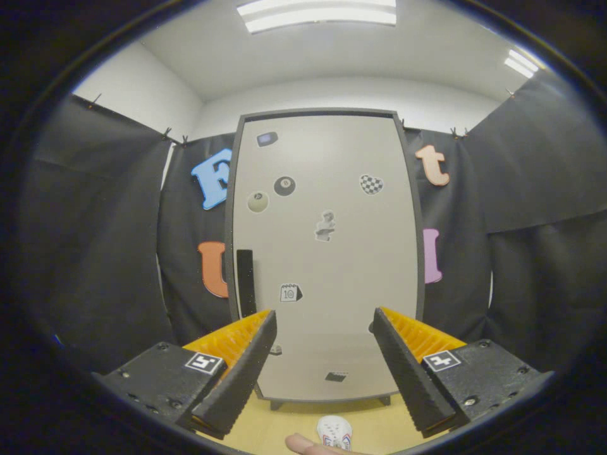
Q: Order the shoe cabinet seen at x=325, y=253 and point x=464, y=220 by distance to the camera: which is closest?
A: shoe cabinet seen at x=325, y=253
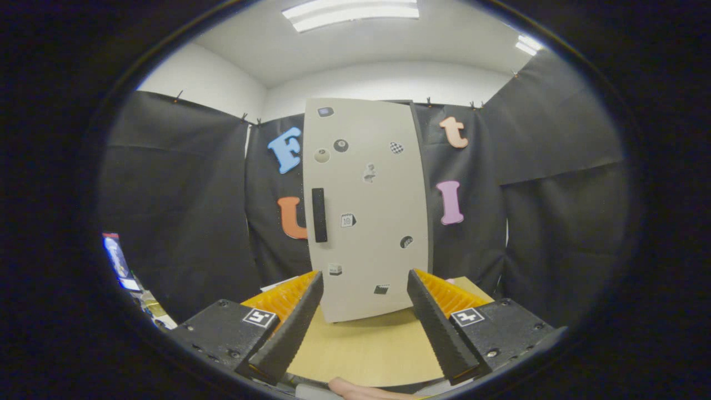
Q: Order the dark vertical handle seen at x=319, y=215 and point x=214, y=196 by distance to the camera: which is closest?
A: dark vertical handle seen at x=319, y=215
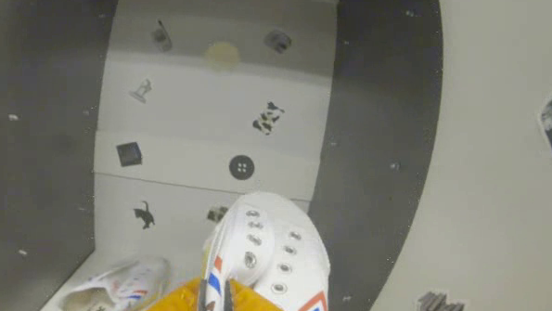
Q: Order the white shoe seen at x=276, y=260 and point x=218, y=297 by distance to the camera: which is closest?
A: point x=218, y=297
